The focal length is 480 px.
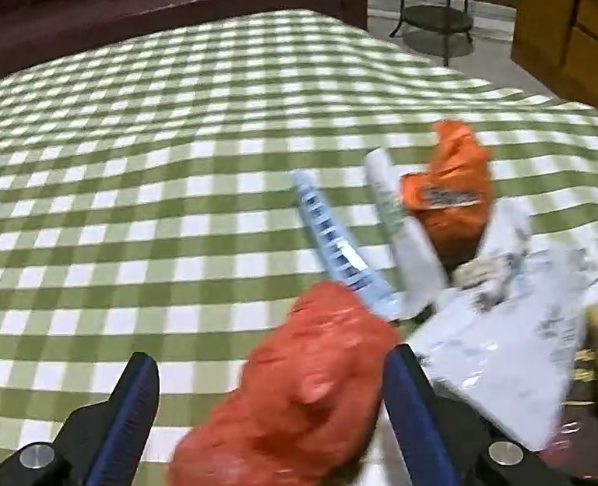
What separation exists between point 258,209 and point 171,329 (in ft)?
0.26

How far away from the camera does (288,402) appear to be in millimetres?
125

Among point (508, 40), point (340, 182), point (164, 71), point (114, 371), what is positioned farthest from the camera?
point (508, 40)

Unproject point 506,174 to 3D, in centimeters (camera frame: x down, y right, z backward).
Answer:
(-3.9, 11.8, -25.1)

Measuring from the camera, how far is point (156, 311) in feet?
0.66

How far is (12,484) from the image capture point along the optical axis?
0.06 metres

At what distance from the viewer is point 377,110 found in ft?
1.00

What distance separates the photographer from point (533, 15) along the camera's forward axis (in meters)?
1.41

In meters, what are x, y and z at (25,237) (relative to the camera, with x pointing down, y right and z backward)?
(-0.003, -0.153, -0.237)

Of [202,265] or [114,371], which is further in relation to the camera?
[202,265]

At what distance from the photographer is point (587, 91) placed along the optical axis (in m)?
1.29

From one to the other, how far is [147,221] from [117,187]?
1.56 inches

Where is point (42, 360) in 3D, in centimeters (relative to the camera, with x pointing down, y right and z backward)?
(5.1, -11.1, -18.2)

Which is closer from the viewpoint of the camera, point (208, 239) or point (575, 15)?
point (208, 239)

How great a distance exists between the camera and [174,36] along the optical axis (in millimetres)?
474

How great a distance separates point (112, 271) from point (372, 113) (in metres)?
0.19

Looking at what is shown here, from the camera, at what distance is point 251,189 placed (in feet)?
0.82

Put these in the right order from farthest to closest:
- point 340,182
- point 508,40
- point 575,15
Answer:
1. point 508,40
2. point 575,15
3. point 340,182

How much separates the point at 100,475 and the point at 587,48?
162.1 cm

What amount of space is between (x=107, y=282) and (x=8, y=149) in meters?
0.18

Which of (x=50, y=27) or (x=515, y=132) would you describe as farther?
(x=50, y=27)

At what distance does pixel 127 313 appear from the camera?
20.0 cm

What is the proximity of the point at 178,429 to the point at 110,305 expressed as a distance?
7.0cm
